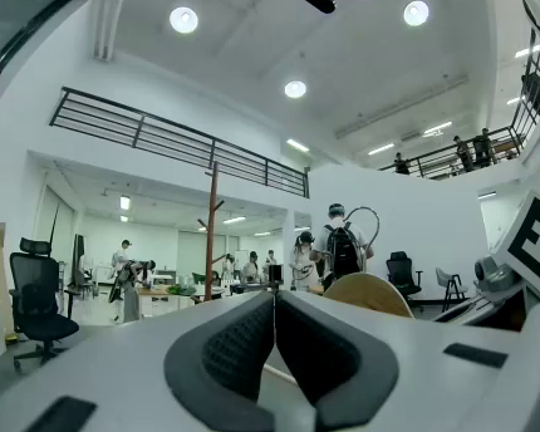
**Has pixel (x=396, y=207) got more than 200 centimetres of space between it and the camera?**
Yes.

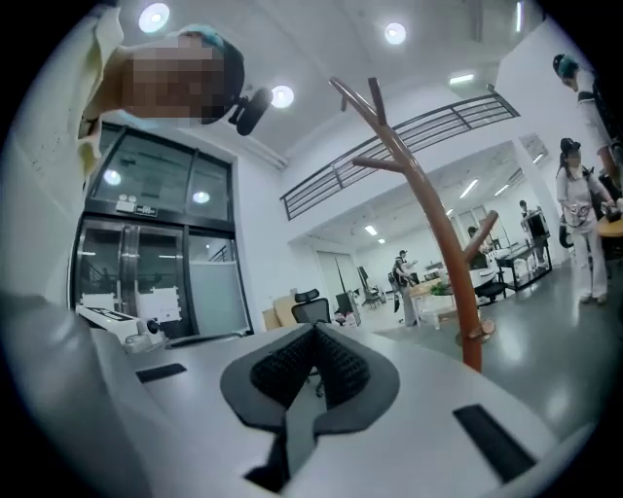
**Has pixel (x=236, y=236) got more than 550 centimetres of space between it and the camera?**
No.

